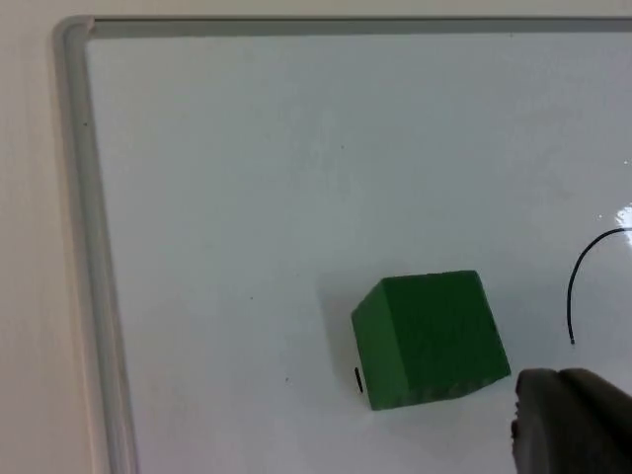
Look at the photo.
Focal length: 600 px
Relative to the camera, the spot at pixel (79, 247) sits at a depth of 307 millimeters.
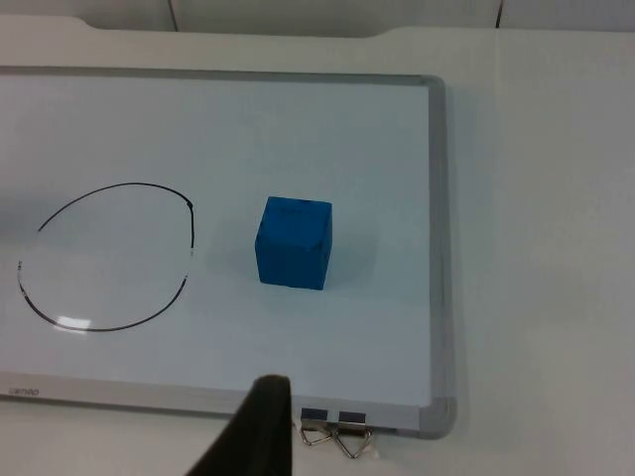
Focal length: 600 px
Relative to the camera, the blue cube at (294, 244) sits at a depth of 426 millimeters.
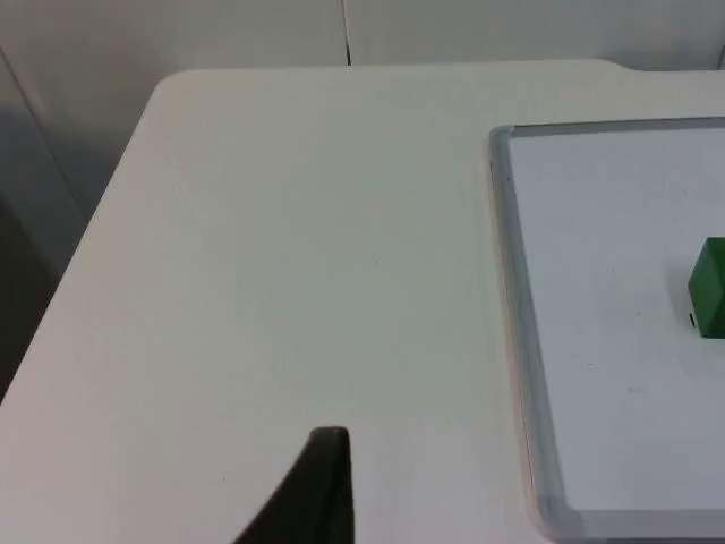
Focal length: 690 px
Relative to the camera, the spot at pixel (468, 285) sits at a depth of 534 millimeters.
